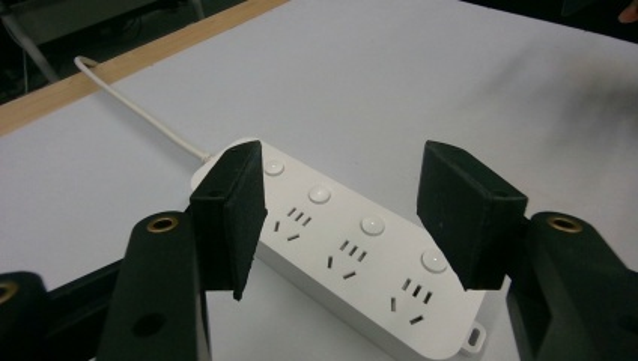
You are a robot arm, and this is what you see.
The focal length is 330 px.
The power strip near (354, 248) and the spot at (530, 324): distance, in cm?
~13.1cm
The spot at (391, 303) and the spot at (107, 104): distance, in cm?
~35.7cm
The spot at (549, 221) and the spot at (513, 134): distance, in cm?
~26.6cm
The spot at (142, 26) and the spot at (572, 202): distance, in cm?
~221.7cm
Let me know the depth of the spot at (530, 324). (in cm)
~6.9cm
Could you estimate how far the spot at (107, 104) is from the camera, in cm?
~35.5cm
